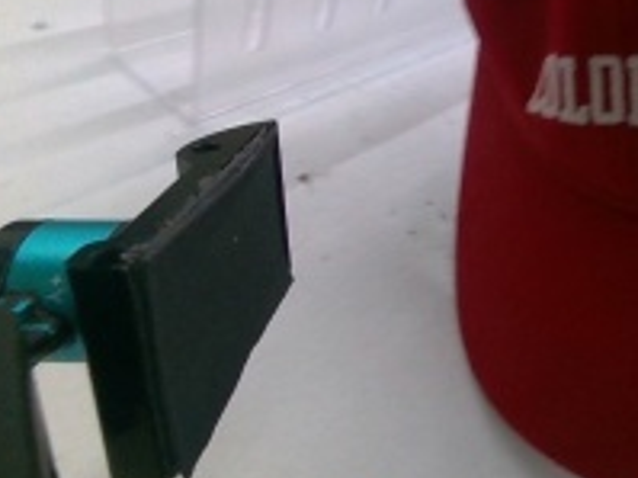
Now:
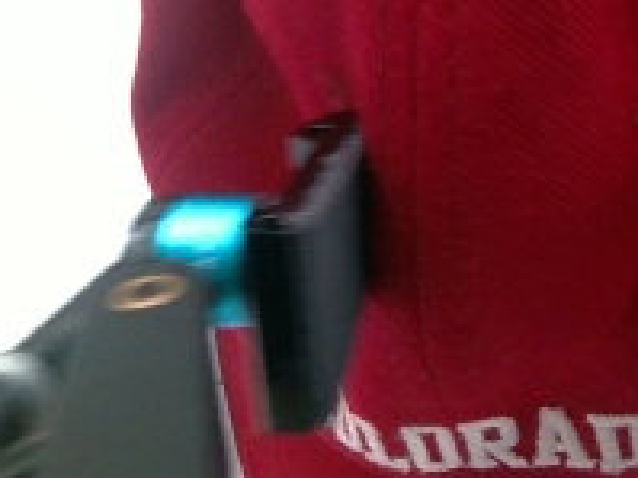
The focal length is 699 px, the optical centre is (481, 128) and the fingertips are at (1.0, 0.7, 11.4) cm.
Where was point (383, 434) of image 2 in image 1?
[578, 68]
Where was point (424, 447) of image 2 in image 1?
[601, 87]
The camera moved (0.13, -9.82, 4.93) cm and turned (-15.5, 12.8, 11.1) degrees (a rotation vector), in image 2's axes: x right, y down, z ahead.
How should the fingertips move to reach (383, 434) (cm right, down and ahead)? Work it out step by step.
Match in image 1: (578, 68)
Lens distortion: small
Without the rotation = (578, 68) rotated by (15.5, -12.8, -11.1) degrees = (389, -134)
Parallax in y = -134 - 434 = -568 px
Pixels from centre = -134 - 128 = -262 px
Depth = (focal length × move down - pixels from centre × move ahead) / parallax = (699 × (-9.82) - (-262) × 4.93) / (-568) = (-6864.18 - (-1291.66)) / (-568) = -5572.52 / (-568) = 9.8 cm
Right of the camera = (x - centre x) × depth / focal length = (383 - 481) × 9.8 / 699 = -1.4 cm
Down from the camera = (y - centre y) × depth / focal length = (434 - 128) × 9.8 / 699 = 4.3 cm
Offset = (right, down, depth) - fingertips = (-1.4, 4.3, 9.8) - (1.0, 0.7, 11.4) = (-2.4, 3.6, -1.6) cm
Would closing now pinch that exact spot? no
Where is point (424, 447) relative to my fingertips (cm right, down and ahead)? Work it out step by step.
Match in image 1: (601, 87)
Lens distortion: small
Without the rotation = (601, 87) rotated by (15.5, -12.8, -11.1) degrees = (416, -117)
Parallax in y = -117 - 447 = -564 px
Pixels from centre = -117 - 128 = -245 px
Depth = (focal length × move down - pixels from centre × move ahead) / parallax = (699 × (-9.82) - (-245) × 4.93) / (-564) = (-6864.18 - (-1207.85)) / (-564) = -5656.33 / (-564) = 10.0 cm
Right of the camera = (x - centre x) × depth / focal length = (424 - 481) × 10.0 / 699 = -0.8 cm
Down from the camera = (y - centre y) × depth / focal length = (447 - 128) × 10.0 / 699 = 4.6 cm
Offset = (right, down, depth) - fingertips = (-0.8, 4.6, 10.0) - (1.0, 0.7, 11.4) = (-1.8, 3.9, -1.4) cm
Would closing now pinch that exact spot? no
